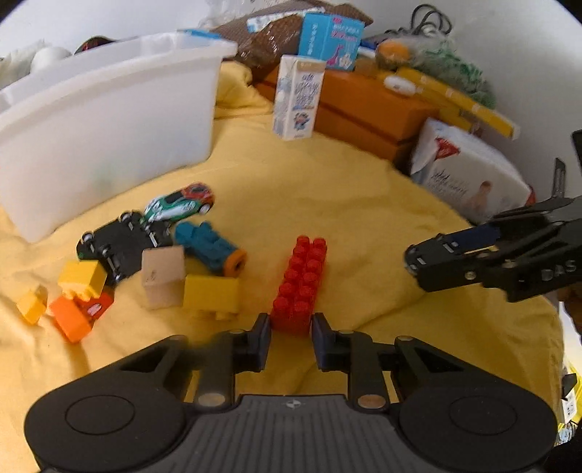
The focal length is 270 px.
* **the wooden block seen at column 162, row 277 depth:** 14.7 centimetres
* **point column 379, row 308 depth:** 18.3 centimetres
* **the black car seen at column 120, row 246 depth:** 16.9 centimetres
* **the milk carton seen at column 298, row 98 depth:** 30.4 centimetres
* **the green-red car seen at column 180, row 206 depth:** 20.9 centimetres
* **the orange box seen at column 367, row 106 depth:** 29.9 centimetres
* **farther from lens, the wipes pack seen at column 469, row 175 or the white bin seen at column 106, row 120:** The wipes pack
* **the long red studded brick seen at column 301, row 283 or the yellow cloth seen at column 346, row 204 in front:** The long red studded brick
